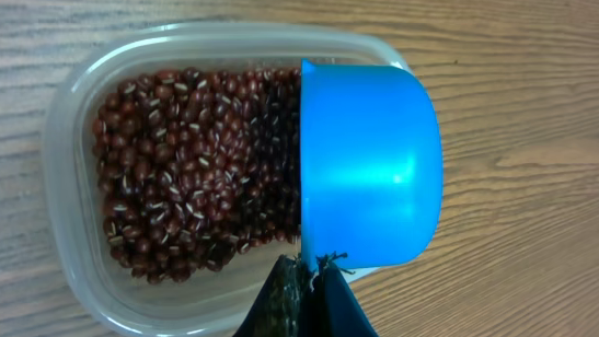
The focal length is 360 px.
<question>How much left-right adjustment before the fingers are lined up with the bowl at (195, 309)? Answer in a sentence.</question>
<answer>The left/right displacement of the bowl at (195, 309) relative to the tool tip is 7.0 centimeters left.</answer>
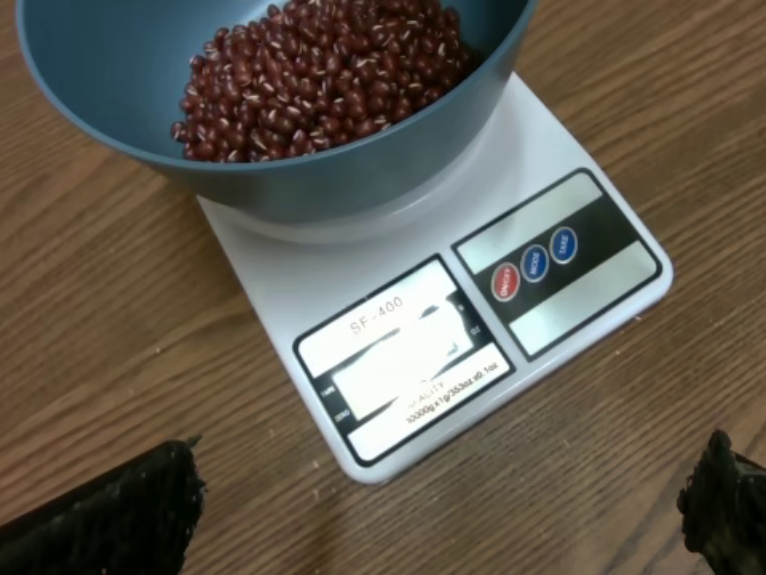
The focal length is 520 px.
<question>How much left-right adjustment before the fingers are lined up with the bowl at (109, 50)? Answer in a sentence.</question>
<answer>The left/right displacement of the bowl at (109, 50) relative to the tool tip is 12.5 centimeters left.</answer>
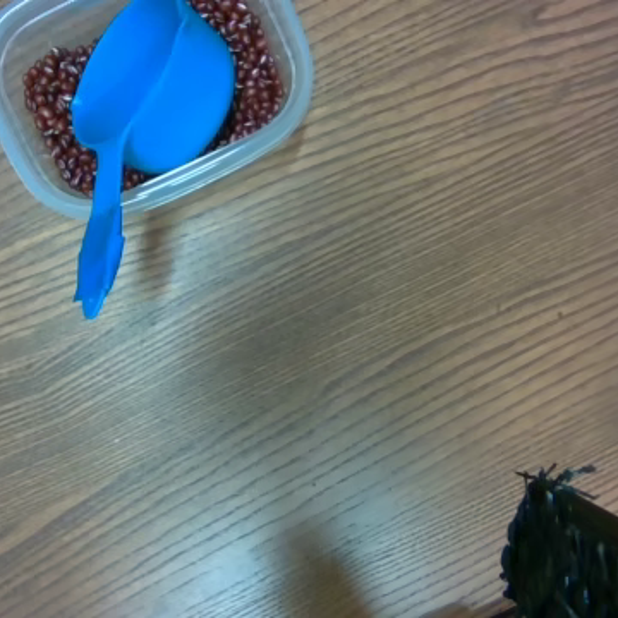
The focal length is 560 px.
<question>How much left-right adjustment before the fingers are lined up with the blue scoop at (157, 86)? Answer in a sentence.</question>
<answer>The left/right displacement of the blue scoop at (157, 86) relative to the tool tip is 4.3 centimeters left.</answer>
